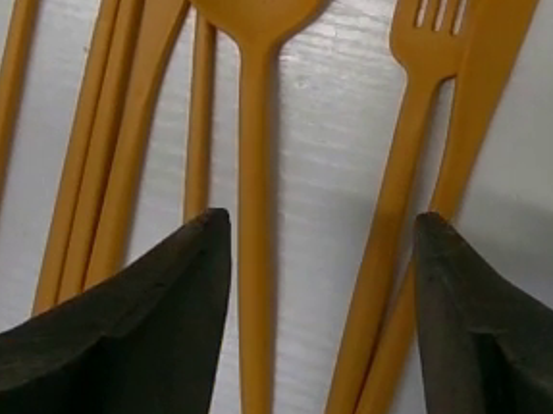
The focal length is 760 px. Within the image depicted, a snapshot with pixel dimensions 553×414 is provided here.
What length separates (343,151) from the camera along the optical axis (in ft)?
0.657

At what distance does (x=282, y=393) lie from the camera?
0.216m

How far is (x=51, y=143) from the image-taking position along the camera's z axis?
0.728 ft

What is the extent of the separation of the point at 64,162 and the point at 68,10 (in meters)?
0.043

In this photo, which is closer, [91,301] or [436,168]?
[91,301]

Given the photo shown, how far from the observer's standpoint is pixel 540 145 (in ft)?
0.612

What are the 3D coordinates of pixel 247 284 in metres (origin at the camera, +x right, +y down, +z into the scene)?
(-0.007, 0.020, 0.208)

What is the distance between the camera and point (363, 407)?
0.209 meters

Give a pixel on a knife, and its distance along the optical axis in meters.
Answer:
[505, 24], 0.182 meters

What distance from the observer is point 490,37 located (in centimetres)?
18.3

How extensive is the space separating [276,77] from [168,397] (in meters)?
0.115

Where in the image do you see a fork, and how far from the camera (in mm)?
(438,4), 186 mm

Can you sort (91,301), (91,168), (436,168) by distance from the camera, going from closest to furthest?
(91,301) → (436,168) → (91,168)

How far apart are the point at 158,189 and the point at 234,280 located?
0.033 meters

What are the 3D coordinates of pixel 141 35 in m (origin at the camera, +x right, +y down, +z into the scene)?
(-0.037, -0.047, 0.208)

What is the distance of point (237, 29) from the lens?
0.197 meters

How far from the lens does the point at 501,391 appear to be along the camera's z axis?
6.8cm

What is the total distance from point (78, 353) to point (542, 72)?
5.59 inches

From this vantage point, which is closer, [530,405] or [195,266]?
[530,405]
